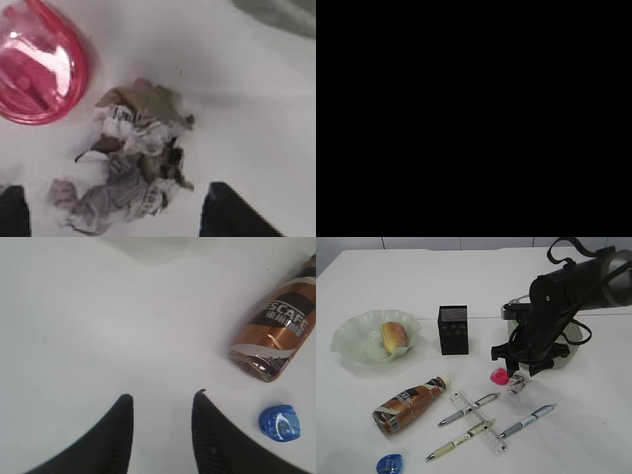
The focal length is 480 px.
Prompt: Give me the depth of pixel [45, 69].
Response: Close to 15.5 cm.

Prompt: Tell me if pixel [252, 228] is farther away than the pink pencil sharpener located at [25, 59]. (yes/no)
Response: No.

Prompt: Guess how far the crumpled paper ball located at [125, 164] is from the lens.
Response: Maybe 16.0 cm.

